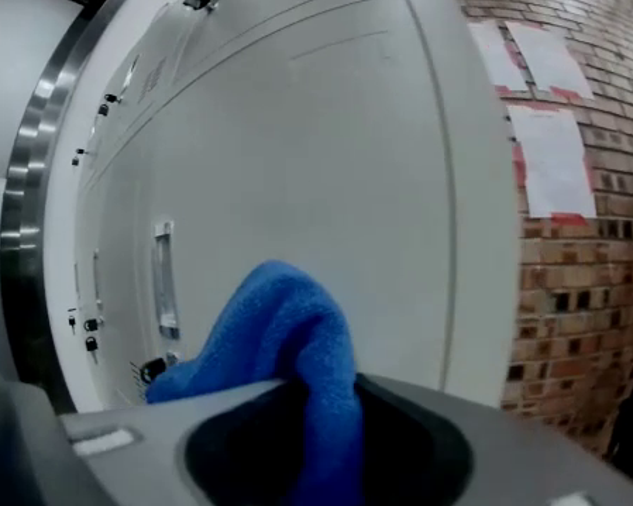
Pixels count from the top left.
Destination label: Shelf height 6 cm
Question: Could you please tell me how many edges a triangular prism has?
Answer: Nine edges

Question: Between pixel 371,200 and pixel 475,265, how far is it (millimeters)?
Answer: 62

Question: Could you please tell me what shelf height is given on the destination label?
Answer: The shelf height on the label is 6 cm.

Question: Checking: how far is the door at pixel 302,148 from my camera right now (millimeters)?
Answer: 124

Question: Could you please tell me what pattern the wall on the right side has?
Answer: A brick pattern

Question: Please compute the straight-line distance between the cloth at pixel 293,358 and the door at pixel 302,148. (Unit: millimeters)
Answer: 119

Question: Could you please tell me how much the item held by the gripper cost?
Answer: Can't tell from the photo

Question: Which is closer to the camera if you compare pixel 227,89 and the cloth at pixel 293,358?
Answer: cloth at pixel 293,358

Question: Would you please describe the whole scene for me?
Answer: A gripper holds a blue fabric item in front of a pale grey cabinet with handles and keys in its locks. To the right is a brick wall with white sheets of paper stuck on with red tape.

